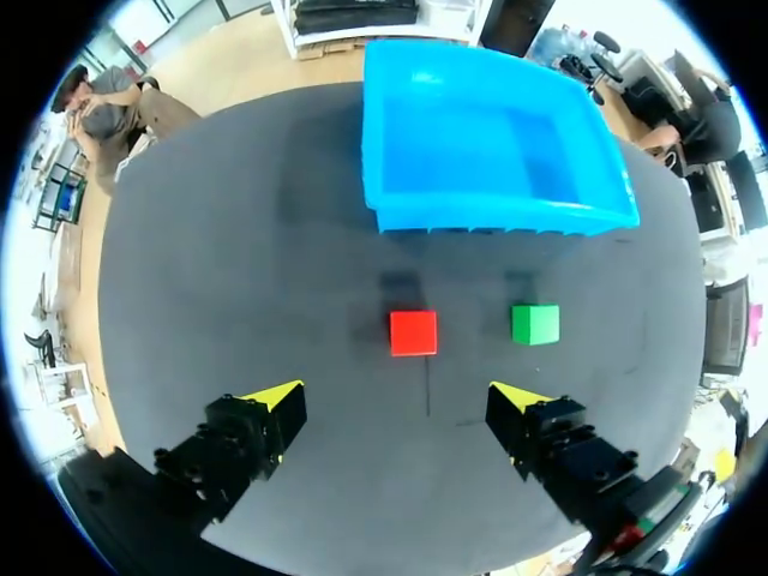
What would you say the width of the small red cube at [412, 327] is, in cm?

around 3.0cm

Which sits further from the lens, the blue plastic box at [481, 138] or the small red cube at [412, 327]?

the blue plastic box

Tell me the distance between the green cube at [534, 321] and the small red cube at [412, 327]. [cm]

around 9.2cm

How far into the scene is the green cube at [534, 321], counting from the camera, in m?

around 0.166m

